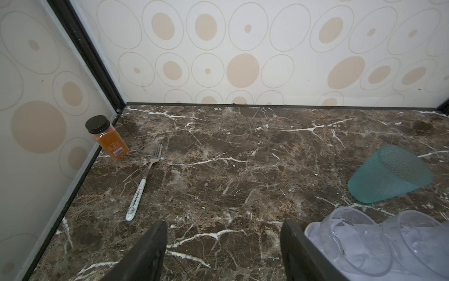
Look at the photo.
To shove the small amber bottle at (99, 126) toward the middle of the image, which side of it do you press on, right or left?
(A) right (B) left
(B) left
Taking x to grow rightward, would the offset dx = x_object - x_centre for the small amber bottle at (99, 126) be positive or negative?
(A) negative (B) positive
(A) negative
